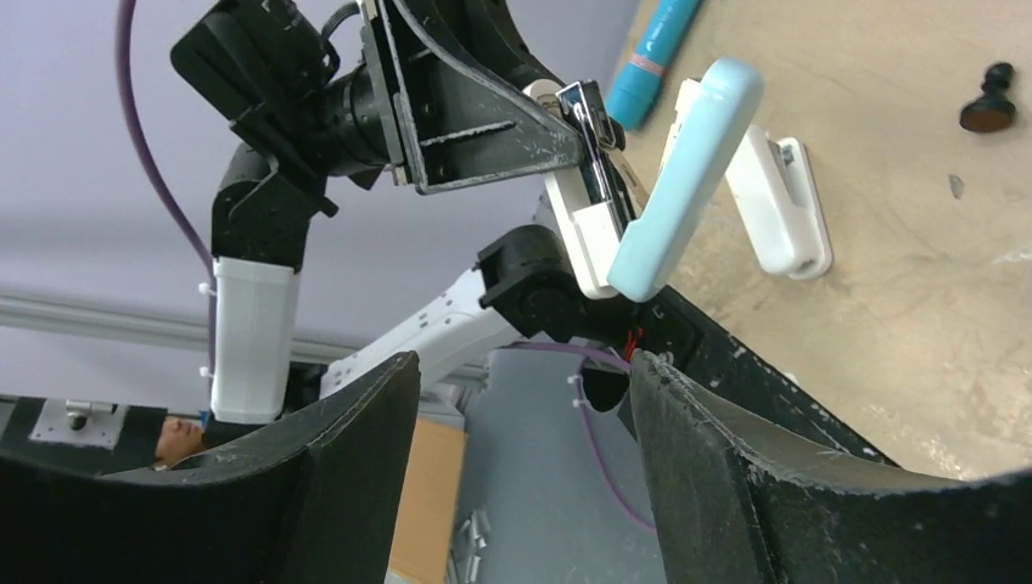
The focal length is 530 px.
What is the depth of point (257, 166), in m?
0.326
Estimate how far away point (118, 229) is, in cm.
60.4
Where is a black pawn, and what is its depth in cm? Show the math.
Pixel: (987, 114)
Edges: (987, 69), (987, 132)
Size in pixels = 132 − 69 = 63 px
Actual size ≈ 3.2 cm
Depth = focal length × actual size ÷ size in pixels = 530 × 3.2 ÷ 63 = 26.9 cm
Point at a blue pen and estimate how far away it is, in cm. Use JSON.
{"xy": [639, 79], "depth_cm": 51.9}
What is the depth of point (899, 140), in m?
0.305
